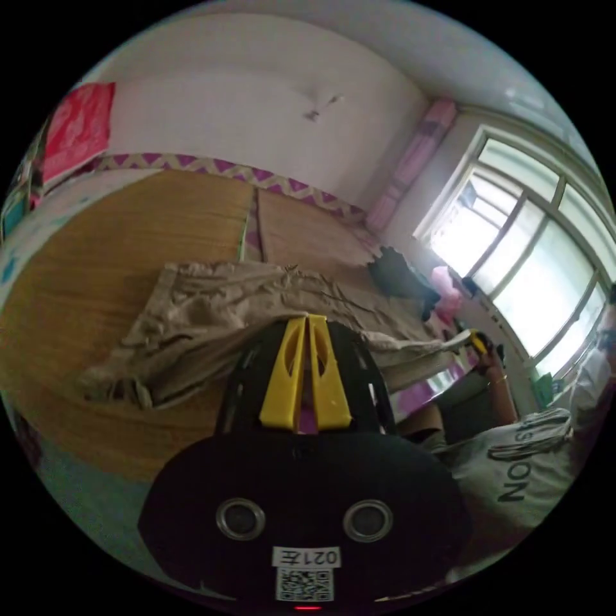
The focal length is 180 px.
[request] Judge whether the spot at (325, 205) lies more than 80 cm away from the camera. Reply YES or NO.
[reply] YES.
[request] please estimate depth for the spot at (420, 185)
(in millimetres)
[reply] Approximately 1528 mm.
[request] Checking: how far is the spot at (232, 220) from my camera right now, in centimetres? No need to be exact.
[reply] Looks like 74 cm.
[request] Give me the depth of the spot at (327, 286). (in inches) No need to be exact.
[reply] Somewhere near 26 in.
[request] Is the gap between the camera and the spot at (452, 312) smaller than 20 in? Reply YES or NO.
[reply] NO.
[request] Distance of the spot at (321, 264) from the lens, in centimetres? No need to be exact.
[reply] 81 cm or so.
